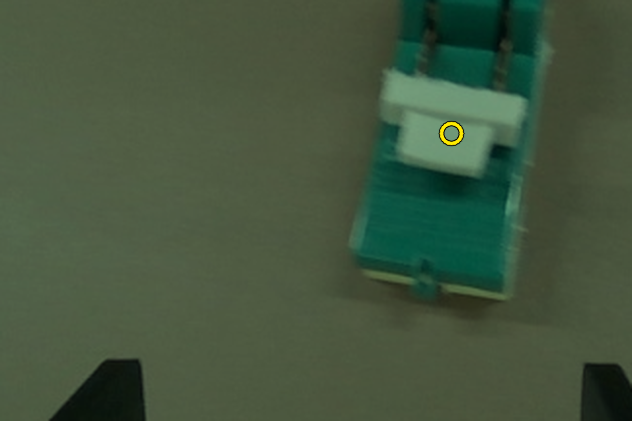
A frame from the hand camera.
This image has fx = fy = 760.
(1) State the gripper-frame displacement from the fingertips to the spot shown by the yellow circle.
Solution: Right by 2.1 cm / up by 5.6 cm / forward by 4.2 cm
